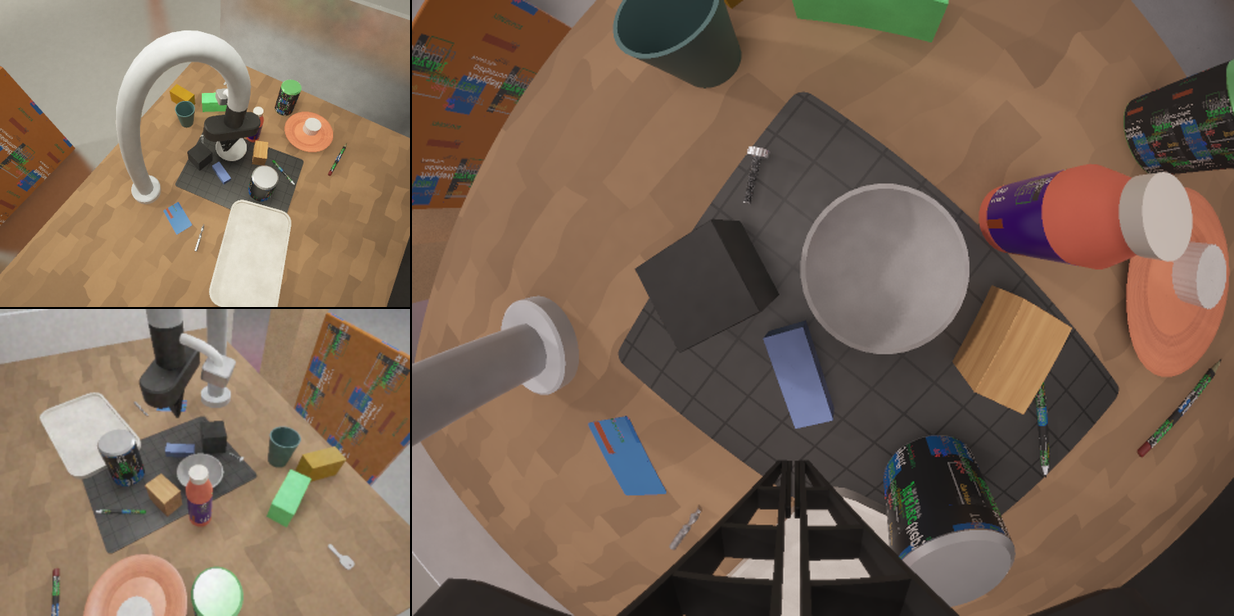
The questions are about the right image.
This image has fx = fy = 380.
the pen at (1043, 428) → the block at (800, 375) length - 197 mm.
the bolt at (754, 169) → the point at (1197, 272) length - 352 mm.
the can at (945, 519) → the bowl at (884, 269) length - 156 mm.
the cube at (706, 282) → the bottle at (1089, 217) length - 185 mm.
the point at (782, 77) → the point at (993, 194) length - 161 mm.
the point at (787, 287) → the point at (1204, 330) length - 390 mm.
